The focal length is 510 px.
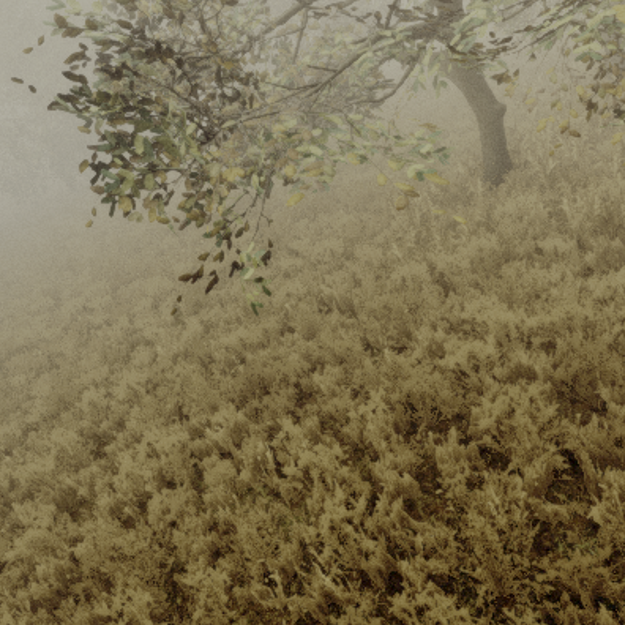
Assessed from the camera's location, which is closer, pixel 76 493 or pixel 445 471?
pixel 445 471

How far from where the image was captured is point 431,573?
4.23m

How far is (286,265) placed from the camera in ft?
31.5

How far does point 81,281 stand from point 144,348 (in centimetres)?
586

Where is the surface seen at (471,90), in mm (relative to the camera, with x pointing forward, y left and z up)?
(9039, -2791, 3984)

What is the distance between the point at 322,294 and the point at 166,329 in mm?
2956

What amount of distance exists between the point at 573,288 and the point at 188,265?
8.07 metres

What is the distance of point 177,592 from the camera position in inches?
195

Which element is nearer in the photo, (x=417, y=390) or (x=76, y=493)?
(x=417, y=390)

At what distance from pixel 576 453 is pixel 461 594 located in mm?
1466

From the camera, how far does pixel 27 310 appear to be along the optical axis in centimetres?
1302

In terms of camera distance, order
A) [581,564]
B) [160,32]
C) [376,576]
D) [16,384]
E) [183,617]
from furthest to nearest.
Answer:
[16,384], [160,32], [183,617], [376,576], [581,564]

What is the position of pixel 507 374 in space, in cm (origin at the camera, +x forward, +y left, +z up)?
(577, -205, -63)

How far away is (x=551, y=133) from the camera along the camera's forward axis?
403 inches

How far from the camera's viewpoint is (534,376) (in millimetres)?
5720

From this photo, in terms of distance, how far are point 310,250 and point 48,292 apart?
8.28 metres

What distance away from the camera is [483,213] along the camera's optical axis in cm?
846

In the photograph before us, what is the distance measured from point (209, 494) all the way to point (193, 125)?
164 inches

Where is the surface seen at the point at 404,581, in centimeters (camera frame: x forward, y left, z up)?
(424, -68, -206)

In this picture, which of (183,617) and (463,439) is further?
(463,439)

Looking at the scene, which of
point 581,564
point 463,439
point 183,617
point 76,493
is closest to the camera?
point 581,564

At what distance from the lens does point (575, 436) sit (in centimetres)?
474

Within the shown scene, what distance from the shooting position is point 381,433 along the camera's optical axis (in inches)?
216
